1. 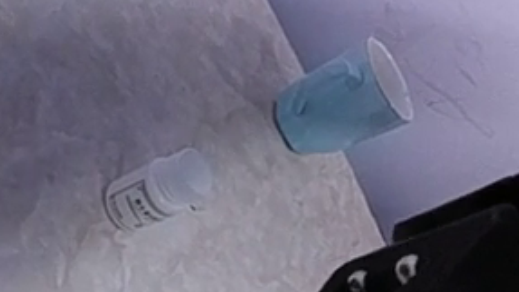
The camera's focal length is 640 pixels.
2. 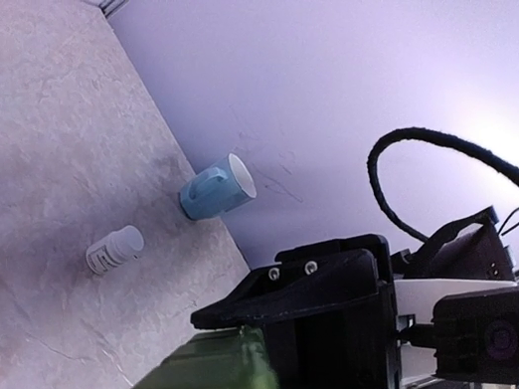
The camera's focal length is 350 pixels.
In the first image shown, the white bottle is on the left.
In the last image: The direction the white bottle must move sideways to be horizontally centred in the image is right.
